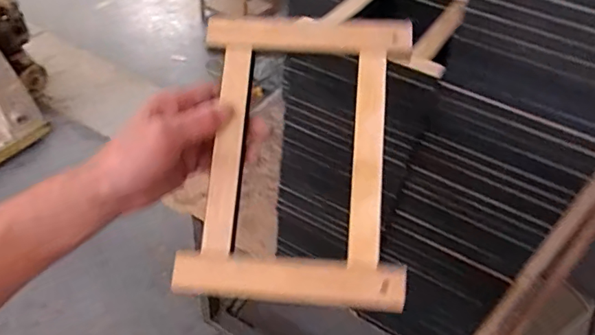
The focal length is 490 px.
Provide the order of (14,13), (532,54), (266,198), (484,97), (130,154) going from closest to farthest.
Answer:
(130,154) → (532,54) → (484,97) → (266,198) → (14,13)

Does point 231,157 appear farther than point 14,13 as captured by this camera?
No

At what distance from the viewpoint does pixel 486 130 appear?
0.549 m

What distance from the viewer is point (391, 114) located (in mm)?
581

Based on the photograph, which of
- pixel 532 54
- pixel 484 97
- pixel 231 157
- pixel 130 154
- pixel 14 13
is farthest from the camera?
pixel 14 13

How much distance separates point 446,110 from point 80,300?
1583 millimetres

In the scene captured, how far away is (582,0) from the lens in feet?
1.383

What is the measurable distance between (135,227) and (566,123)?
165.2cm

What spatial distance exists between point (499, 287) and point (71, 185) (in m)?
0.586

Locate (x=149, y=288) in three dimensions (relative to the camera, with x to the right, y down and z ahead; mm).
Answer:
(-523, 428, 1732)

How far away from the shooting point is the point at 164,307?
1681mm

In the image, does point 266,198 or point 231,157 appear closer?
point 231,157

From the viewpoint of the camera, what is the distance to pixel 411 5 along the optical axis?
729 mm

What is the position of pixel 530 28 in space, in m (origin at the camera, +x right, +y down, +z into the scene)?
(0.214, -0.128, 0.451)

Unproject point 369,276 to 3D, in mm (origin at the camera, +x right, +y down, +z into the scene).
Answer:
(56, 84, 378)

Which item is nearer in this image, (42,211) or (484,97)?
(42,211)

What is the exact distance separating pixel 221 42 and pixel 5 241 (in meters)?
0.238

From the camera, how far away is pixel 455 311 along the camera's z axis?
77.9cm

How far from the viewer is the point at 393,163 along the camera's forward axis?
631mm

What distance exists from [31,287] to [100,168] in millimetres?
1672

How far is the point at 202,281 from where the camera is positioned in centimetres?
38.5

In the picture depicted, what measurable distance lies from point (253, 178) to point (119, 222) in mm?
882

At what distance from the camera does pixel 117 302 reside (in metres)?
1.710
